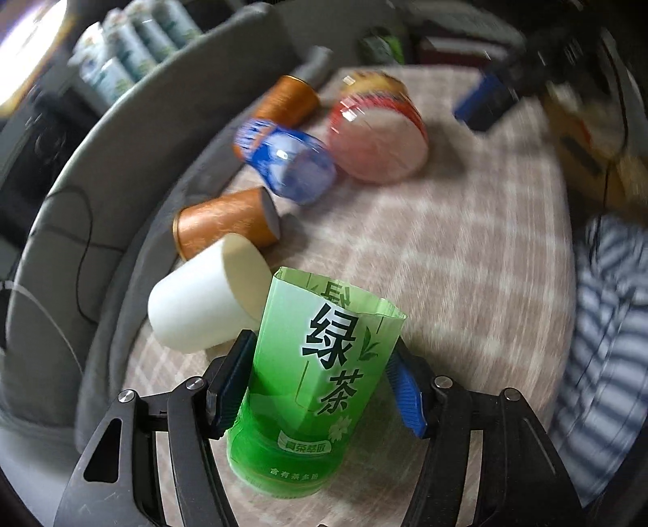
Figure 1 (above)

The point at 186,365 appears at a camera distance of 209 millimetres.
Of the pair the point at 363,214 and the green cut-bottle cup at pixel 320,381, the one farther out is the point at 363,214.
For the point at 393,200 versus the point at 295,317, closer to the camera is the point at 295,317.
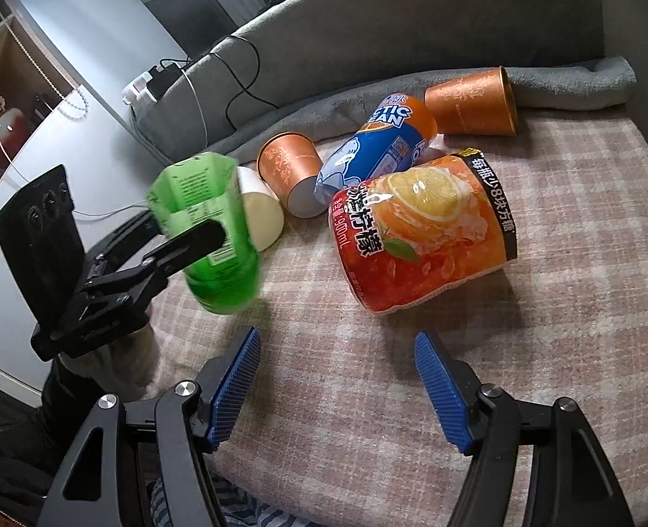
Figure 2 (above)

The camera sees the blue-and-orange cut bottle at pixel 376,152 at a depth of 206 millimetres.
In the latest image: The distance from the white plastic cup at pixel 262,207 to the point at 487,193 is 209 millimetres.
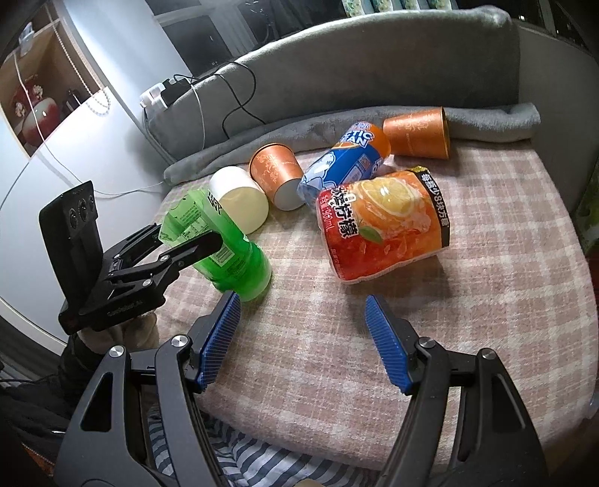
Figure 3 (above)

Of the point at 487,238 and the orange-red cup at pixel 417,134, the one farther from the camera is the orange-red cup at pixel 417,134.
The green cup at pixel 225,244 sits 189 millimetres from the camera.
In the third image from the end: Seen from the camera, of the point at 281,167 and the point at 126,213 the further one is the point at 126,213.
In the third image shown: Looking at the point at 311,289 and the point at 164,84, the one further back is the point at 164,84.
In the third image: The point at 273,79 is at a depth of 326 millimetres.
